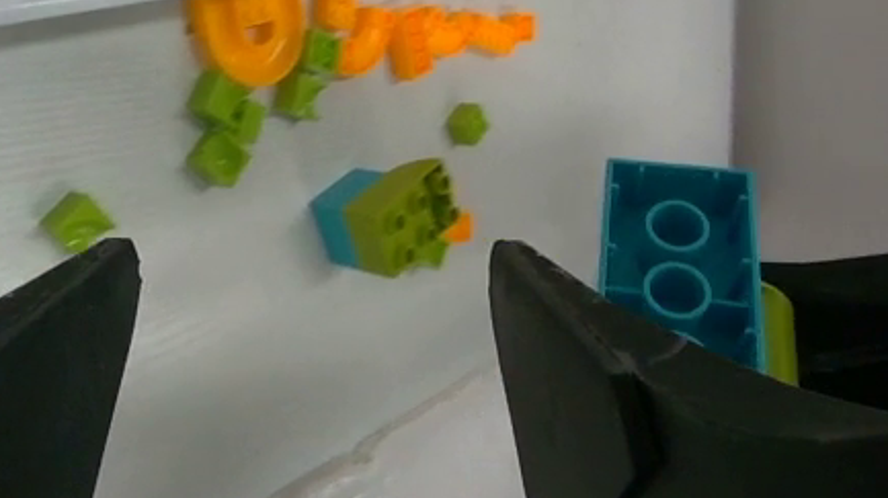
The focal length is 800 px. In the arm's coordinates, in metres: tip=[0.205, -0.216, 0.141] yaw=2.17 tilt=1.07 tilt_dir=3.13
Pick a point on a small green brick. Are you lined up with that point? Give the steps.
Small green brick: at (74, 222)
Where the gripper would land if it went straight down: (8, 193)
Gap right in the image ~ 0.017 m
Gap up in the image ~ -0.010 m
Image right, in the arm's axes = (cos(yaw), sin(yaw)) = (cos(2.17), sin(2.17)) = (-0.564, 0.826)
Image up, in the arm's axes = (-sin(yaw), cos(yaw)) = (-0.826, -0.564)
Move = gap right * image right + gap up * image up = 0.017 * (-0.564, 0.826) + (-0.010) * (-0.826, -0.564) = (-0.001, 0.020) m
New position = tip + move = (0.205, -0.216) + (-0.001, 0.020) = (0.204, -0.196) m
Distance to move = sqrt((-0.001)**2 + 0.020**2) = 0.02002 m
Lined up (within 0.02 m)? 0.02002 >= 0.02, so no
